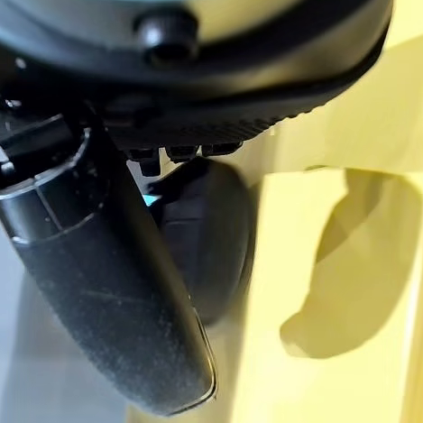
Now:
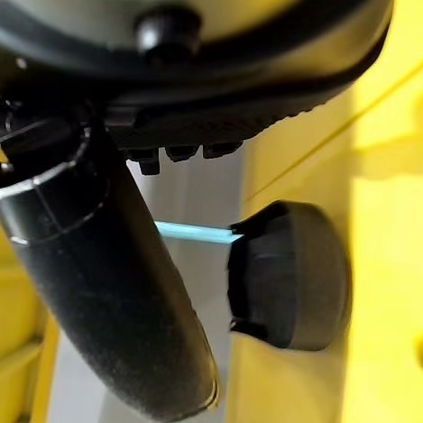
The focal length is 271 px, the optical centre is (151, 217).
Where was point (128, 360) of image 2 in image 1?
on the gripper
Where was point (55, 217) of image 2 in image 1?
on the gripper
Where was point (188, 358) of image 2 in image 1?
on the gripper
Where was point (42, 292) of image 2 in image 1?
on the gripper
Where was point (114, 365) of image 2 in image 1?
on the gripper
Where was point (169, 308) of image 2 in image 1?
on the gripper
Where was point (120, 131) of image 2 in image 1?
on the gripper
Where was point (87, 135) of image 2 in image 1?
on the gripper
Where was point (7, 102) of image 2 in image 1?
on the gripper
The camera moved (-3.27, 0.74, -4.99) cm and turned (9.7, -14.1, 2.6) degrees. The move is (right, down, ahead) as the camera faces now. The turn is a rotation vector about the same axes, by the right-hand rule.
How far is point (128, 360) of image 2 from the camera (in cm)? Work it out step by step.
Match in image 1: it moves with the camera, so can't triangulate
Depth ≈ 6.8 cm
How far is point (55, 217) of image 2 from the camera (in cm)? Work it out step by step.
Match in image 1: it moves with the camera, so can't triangulate
Depth ≈ 5.4 cm
